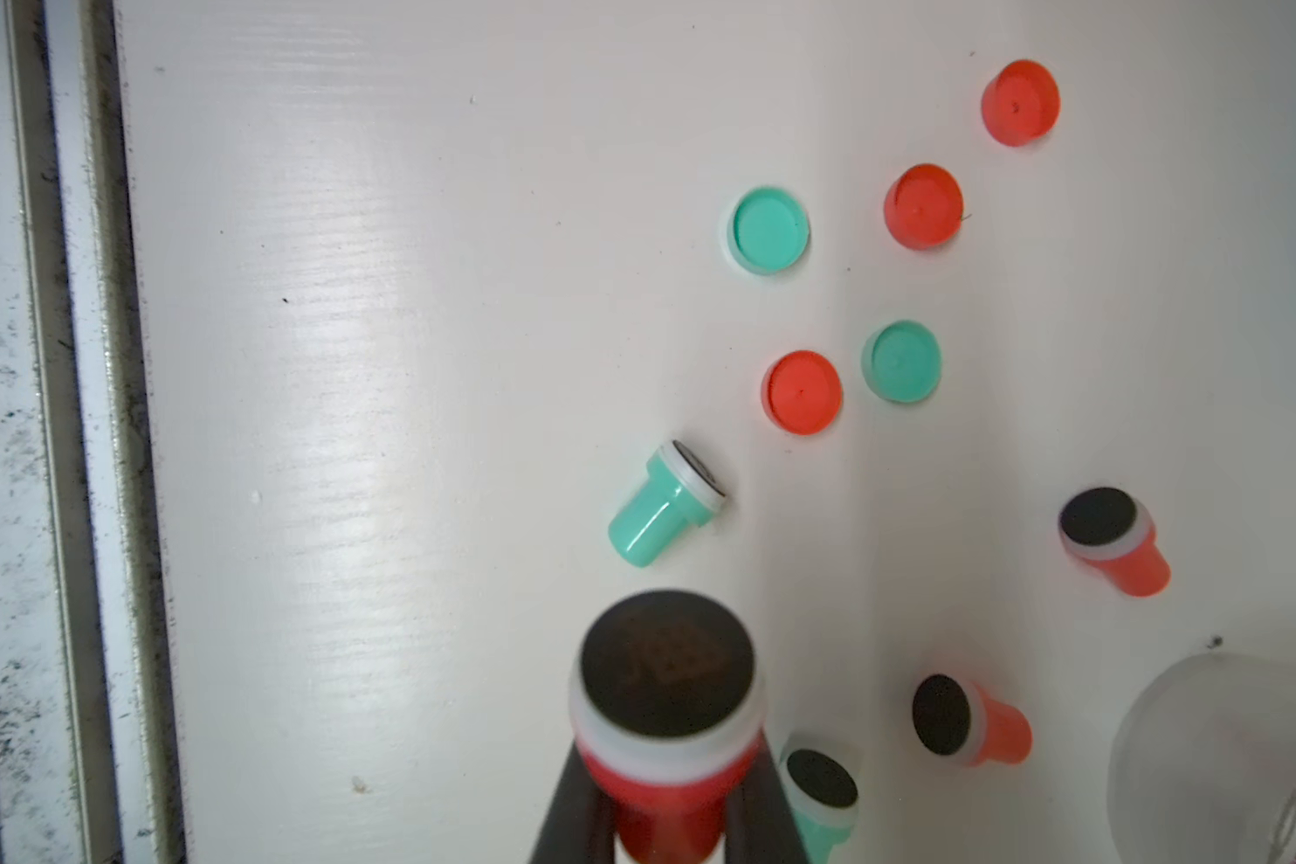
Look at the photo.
Q1. With pixel rows counted downward from the top edge, which has the smaller row number, the green cap seen at 901,362 or the fallen green stamp?
A1. The green cap

Q2. Wedging a spacer between the green cap seen at 901,362 and the fallen green stamp, should it be placed just left or right of the green cap seen at 901,362 in the image?
A2. Left

Q3. Which of the green cap seen at 901,362 or the fallen green stamp has the larger y coordinate if y increases downward in the image?
A3. The fallen green stamp

Q4. Suppose the green cap seen at 901,362 gets towed away from the fallen green stamp. Which side of the green cap seen at 901,362 is at the back, left or right?
A4. Left

